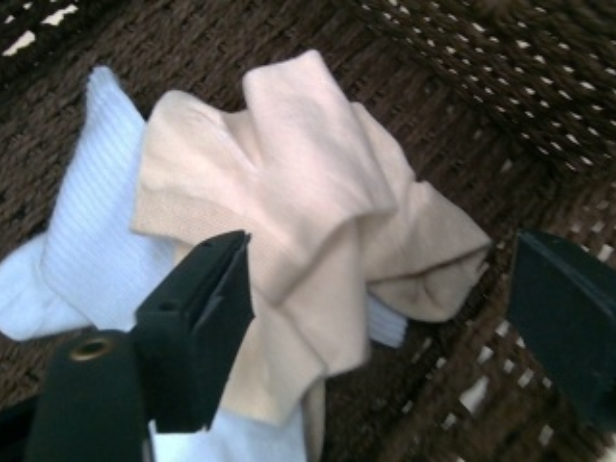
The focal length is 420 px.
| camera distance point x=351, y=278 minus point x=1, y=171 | -1.6 in |
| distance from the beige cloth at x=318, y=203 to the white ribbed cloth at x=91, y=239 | 3.6 in |
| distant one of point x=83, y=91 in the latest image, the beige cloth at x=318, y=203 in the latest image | point x=83, y=91 in the latest image |
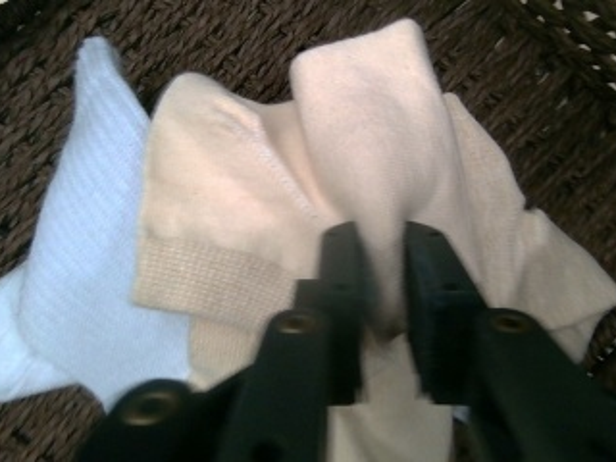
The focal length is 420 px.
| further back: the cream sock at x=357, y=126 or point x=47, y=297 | point x=47, y=297 |
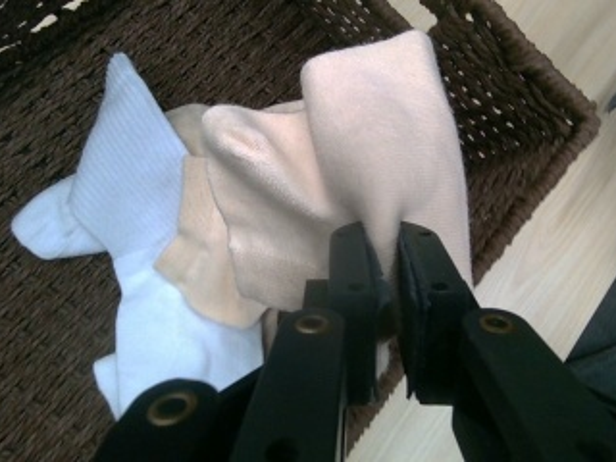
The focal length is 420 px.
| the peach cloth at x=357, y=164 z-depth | 4.4 in |
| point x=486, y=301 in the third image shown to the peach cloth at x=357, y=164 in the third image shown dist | 9.3 in |
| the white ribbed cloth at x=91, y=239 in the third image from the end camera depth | 6.7 in |
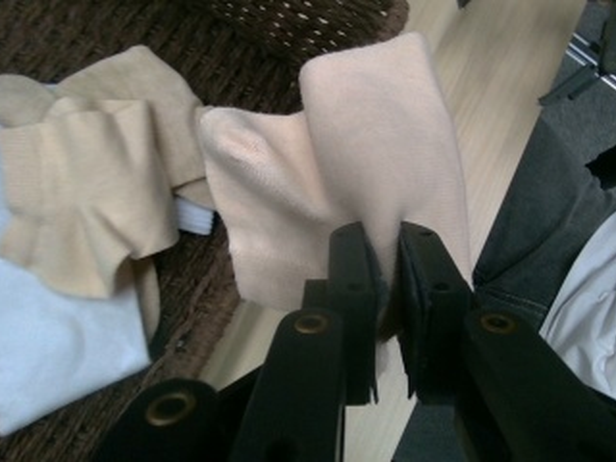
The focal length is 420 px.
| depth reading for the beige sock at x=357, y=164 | 4.6 in |
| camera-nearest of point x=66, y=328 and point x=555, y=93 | point x=66, y=328 |
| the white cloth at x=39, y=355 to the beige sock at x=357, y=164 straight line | 8.2 in |
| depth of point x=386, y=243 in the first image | 7.2 in |
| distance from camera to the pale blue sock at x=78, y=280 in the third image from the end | 4.9 in |
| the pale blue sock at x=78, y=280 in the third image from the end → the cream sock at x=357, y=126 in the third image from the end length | 3.6 in |
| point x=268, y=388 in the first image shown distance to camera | 6.4 in |
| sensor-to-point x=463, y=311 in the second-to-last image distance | 2.9 in |
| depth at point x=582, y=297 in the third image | 12.5 in |
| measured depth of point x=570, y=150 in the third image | 7.3 in |
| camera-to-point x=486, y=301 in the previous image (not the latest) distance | 11.9 in |
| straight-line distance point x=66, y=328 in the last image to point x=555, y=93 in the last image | 13.1 in |
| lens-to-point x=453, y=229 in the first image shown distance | 7.4 in |
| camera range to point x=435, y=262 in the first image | 7.2 in |
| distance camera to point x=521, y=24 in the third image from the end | 6.2 in |
